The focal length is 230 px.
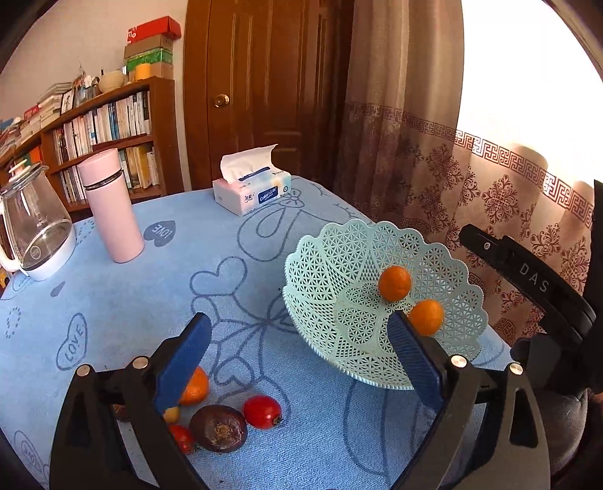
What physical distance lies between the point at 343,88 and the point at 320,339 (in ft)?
3.890

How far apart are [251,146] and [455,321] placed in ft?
3.790

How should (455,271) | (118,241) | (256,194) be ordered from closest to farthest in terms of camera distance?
(455,271) < (118,241) < (256,194)

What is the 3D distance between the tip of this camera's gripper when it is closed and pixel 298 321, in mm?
50

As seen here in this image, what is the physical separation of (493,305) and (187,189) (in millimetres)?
1425

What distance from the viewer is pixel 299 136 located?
3.627 ft

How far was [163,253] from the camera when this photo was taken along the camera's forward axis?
0.299 metres

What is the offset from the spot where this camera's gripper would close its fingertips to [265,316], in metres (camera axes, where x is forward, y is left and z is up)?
(0.103, 0.035, -0.037)

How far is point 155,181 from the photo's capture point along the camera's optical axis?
928 millimetres

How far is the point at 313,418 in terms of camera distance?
5.96 inches

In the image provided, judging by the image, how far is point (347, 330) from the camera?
22.3 cm

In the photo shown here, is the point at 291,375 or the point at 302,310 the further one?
the point at 302,310

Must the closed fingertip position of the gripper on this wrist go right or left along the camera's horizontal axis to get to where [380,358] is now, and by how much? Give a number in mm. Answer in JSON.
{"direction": "right", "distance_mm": 78}

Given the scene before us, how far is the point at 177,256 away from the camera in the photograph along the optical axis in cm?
29.8

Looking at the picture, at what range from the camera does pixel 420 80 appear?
1.899ft

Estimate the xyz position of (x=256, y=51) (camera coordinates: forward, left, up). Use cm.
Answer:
(79.9, 20.5, 94.6)

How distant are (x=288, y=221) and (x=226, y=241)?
4.26 inches

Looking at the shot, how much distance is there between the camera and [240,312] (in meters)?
0.235

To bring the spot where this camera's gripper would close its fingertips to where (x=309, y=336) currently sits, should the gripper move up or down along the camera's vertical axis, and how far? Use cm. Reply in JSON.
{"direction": "down", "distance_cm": 3.3}

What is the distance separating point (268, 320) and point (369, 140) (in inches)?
31.07

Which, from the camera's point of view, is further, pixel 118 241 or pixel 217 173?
pixel 217 173

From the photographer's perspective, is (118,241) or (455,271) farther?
(118,241)

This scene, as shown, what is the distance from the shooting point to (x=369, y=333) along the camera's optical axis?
22.0 cm

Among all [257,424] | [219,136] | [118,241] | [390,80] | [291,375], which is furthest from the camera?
[219,136]

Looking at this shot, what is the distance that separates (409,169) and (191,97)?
105.8 centimetres

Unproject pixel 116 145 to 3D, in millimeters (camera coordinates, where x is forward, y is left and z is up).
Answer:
(743, 850, 479)

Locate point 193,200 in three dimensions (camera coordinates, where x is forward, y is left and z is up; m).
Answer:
(0.432, 0.216, 0.098)
